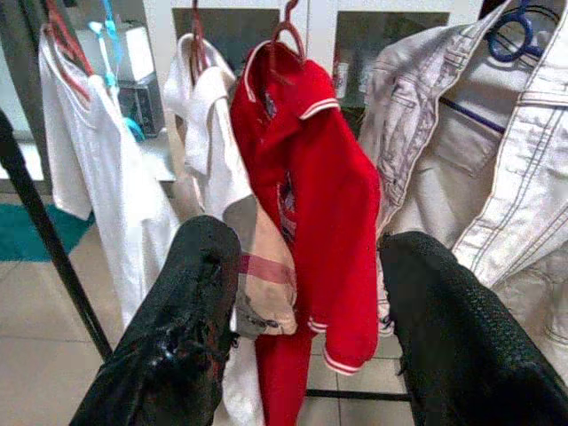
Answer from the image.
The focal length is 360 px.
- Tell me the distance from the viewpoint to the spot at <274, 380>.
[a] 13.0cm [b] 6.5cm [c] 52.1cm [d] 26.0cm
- c
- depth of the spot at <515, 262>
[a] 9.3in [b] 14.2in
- b
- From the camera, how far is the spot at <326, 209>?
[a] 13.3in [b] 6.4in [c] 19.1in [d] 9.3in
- a
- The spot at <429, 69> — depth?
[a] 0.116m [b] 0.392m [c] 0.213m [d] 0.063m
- b
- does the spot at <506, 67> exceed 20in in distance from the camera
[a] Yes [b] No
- b
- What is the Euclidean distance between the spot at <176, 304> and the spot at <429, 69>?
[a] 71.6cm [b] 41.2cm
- b
